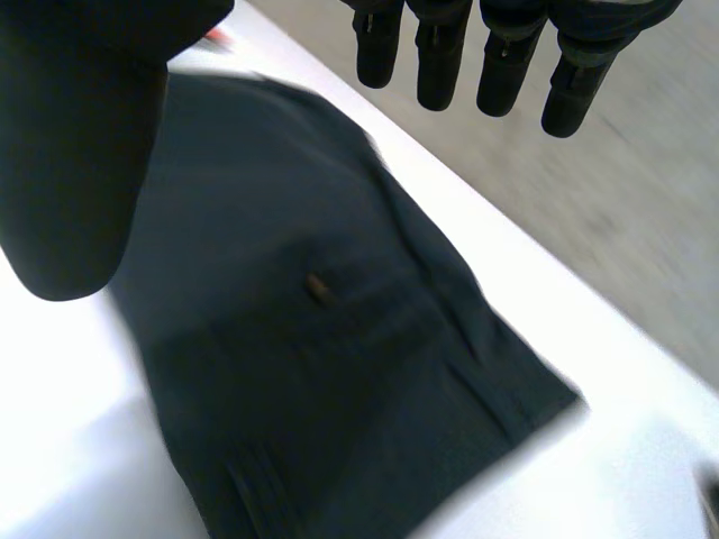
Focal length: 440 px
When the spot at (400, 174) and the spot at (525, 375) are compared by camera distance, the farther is the spot at (400, 174).
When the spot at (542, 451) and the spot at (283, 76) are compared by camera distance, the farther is the spot at (283, 76).
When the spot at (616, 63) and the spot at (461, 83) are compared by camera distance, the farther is the spot at (461, 83).
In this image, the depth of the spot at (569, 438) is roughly 39.6 centimetres.
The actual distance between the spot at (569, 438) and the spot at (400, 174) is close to 34.2 centimetres.
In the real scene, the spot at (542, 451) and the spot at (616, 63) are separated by 44.4 centimetres, point to point.
